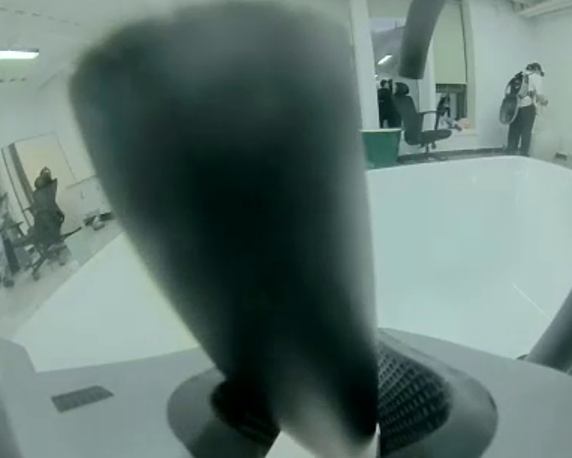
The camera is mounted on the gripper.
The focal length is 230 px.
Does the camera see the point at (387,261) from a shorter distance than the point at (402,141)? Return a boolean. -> true
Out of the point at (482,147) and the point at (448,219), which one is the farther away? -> the point at (482,147)
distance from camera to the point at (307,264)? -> 57 mm
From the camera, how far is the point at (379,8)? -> 2075 mm
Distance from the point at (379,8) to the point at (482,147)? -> 2589 mm
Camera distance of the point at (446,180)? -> 611 mm
